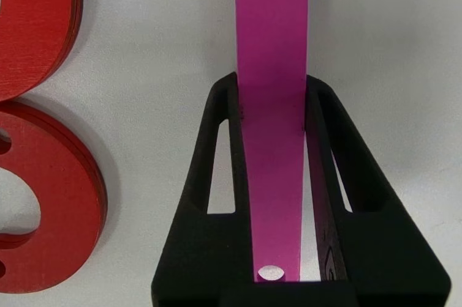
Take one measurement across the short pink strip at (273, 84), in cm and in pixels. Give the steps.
True size ≈ 1.9 cm
Endpoints: (238, 84), (306, 84)
Size in pixels = 306 − 238 = 68 px
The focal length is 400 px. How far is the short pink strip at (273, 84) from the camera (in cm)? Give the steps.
Depth = focal length × true size / size in pixels = 400 × 1.9 / 68 = 11.2 cm
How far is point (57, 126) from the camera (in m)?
0.13
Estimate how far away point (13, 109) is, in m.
0.12
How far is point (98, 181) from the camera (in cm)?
13.2
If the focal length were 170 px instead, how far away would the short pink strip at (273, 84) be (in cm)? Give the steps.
Depth = focal length × true size / size in pixels = 170 × 1.9 / 68 = 4.8 cm
